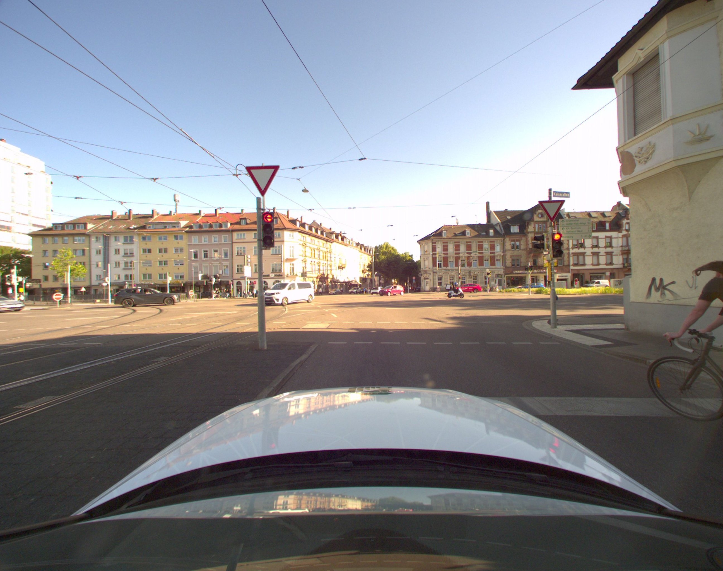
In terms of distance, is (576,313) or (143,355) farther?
(576,313)

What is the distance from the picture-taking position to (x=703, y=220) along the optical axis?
19.3ft

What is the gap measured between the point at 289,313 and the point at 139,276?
62.8 meters

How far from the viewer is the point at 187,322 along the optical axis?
1172cm

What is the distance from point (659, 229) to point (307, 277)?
6058cm

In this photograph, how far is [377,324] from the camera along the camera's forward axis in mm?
10076

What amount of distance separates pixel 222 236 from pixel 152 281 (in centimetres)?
1771

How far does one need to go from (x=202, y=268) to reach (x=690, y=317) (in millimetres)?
67968

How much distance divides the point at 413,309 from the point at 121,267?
231 feet

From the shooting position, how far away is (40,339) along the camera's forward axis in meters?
8.25

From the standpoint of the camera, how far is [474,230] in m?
59.6

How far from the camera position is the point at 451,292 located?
89.1 feet

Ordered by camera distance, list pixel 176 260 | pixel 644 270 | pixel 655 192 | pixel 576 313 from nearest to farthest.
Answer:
pixel 655 192 → pixel 644 270 → pixel 576 313 → pixel 176 260

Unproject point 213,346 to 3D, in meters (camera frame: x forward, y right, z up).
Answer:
(6.65, -3.75, -1.53)

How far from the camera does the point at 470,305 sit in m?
18.0

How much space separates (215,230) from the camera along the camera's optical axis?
58062 mm

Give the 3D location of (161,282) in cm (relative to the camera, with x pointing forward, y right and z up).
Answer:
(5843, -4439, 30)

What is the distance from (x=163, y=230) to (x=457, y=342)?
230 ft

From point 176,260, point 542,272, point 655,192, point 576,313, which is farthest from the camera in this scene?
point 176,260

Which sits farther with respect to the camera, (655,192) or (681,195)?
(655,192)

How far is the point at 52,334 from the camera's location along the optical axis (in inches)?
360

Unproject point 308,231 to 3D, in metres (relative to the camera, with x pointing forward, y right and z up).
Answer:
(63.65, -13.61, 12.17)

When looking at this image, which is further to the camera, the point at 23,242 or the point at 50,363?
the point at 23,242
